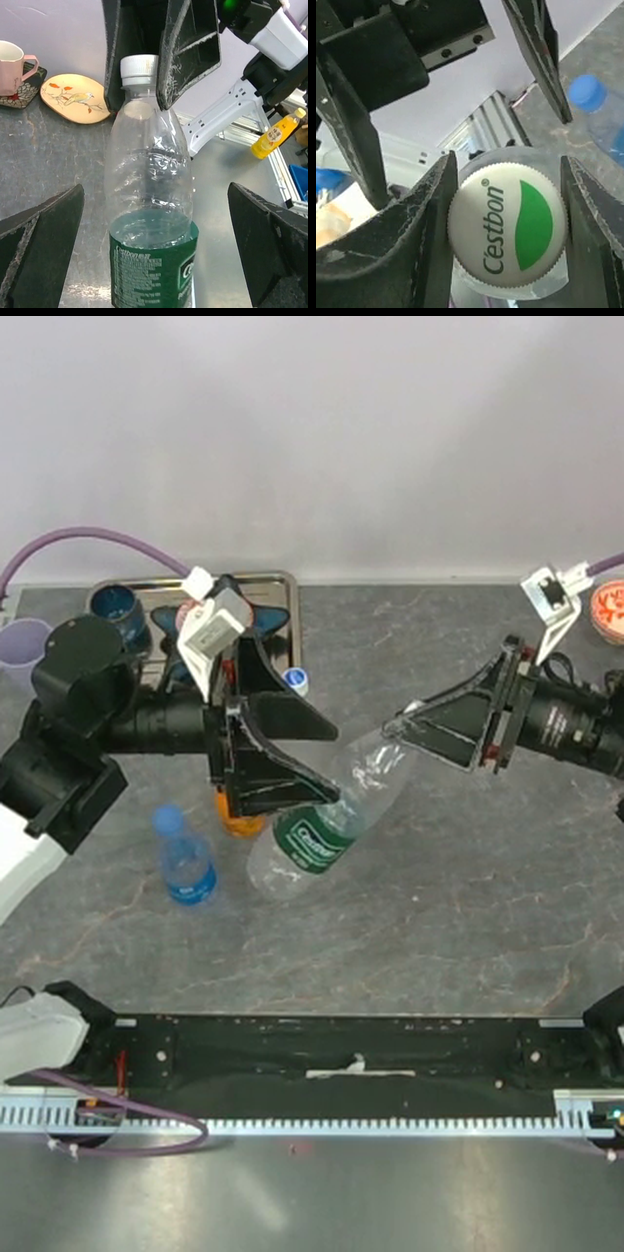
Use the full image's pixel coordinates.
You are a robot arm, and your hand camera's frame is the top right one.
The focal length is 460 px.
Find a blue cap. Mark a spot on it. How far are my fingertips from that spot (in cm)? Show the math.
Where the fingertips would meet: at (511, 165), depth ≈ 14.9 cm
Blue cap: at (586, 93), depth ≈ 43.1 cm
Ahead = object depth - fingertip depth = 43.1 - 14.9 = 28.2 cm
Right of the fingertips ≈ 6.7 cm
Down from the fingertips ≈ -2.9 cm
Distance = sqrt(ahead^2 + right^2 + down^2) = sqrt(28.2^2 + 6.7^2 + (-2.9)^2) = 29.1 cm
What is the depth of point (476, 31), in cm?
26.0
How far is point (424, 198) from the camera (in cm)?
11.0
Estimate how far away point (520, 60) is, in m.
0.91
